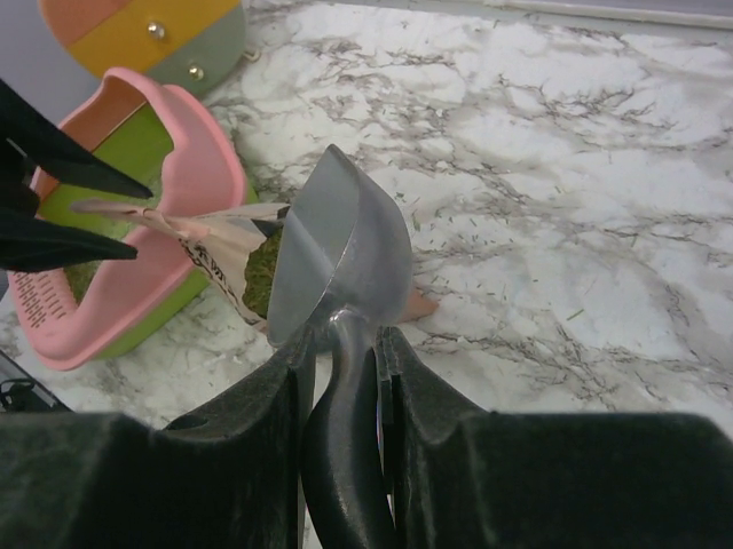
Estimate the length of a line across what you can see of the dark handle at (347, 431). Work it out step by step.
Physical size ≈ 1.7 cm
Edge pixels: (303, 437), (376, 428)
Apparent size = sqrt((376 - 303)^2 + (437 - 428)^2) = 74 px
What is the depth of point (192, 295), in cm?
58.9
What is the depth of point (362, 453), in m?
0.100
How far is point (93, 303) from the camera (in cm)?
49.7
